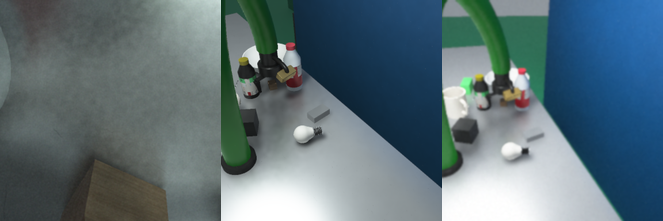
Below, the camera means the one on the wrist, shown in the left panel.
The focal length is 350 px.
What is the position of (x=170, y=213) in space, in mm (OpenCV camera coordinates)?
(22, 37, 124)

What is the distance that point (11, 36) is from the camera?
97 millimetres

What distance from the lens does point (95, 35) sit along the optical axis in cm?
9.4

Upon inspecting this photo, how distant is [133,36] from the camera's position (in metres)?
0.09

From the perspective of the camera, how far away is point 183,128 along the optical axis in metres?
0.11

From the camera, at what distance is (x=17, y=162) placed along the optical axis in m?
0.12

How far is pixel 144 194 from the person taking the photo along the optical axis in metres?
0.11

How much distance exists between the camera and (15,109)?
0.354ft

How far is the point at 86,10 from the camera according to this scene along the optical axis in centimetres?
9.1

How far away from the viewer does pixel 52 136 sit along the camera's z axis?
112 millimetres
